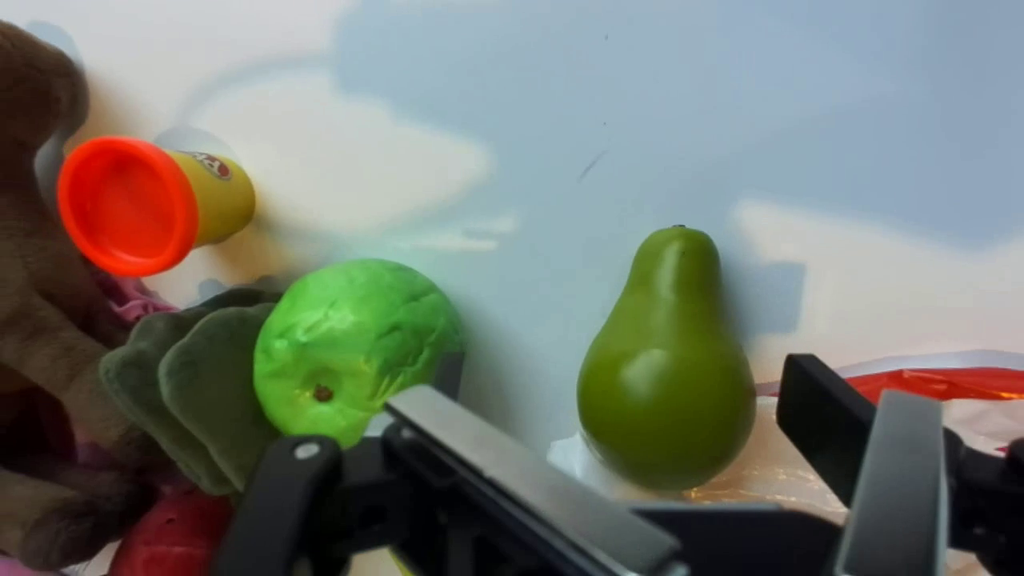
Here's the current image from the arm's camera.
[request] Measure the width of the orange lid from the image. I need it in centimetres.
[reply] 5.3 cm.
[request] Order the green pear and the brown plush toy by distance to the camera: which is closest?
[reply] The green pear.
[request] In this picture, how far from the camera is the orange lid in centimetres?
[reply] 22.0 cm.
